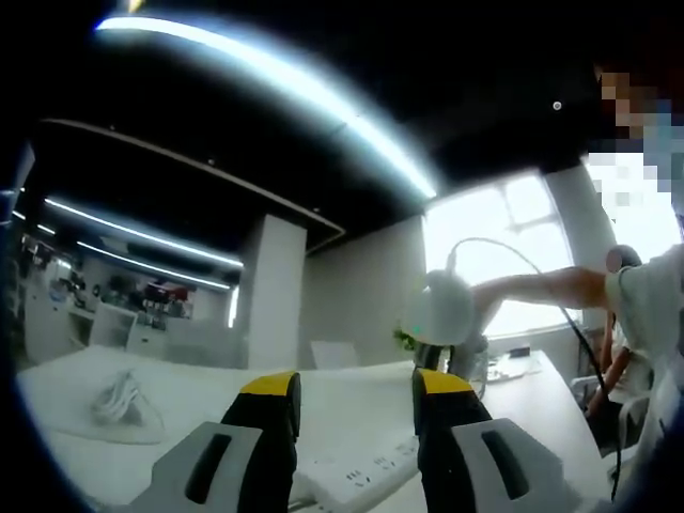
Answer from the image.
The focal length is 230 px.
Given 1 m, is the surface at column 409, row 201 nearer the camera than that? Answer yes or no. no
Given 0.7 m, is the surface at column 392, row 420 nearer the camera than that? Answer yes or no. yes
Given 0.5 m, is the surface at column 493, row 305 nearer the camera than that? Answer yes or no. yes
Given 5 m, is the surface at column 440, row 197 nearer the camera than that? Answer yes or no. yes
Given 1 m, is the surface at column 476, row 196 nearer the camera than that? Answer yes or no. no
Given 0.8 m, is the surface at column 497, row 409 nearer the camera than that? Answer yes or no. yes
